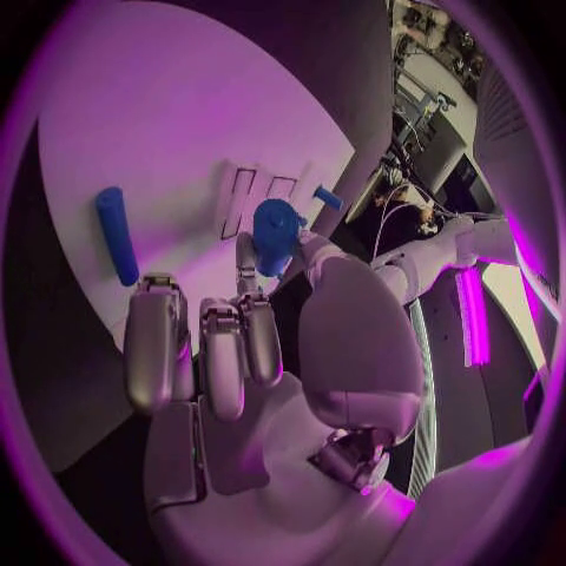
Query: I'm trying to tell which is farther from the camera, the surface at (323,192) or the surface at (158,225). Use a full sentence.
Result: In this photo, of the surface at (323,192) and the surface at (158,225), the more distant one is the surface at (323,192).
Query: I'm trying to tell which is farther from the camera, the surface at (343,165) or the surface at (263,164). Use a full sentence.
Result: In this photo, of the surface at (343,165) and the surface at (263,164), the more distant one is the surface at (343,165).
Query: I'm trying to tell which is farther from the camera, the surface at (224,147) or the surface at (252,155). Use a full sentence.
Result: In this photo, of the surface at (224,147) and the surface at (252,155), the more distant one is the surface at (252,155).
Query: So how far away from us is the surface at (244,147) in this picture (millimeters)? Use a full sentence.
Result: From where the picture was taken, the surface at (244,147) is about 102 mm away.
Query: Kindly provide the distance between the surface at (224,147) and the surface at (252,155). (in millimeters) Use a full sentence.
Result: As the crow flies, the surface at (224,147) to the surface at (252,155) is 29 mm.
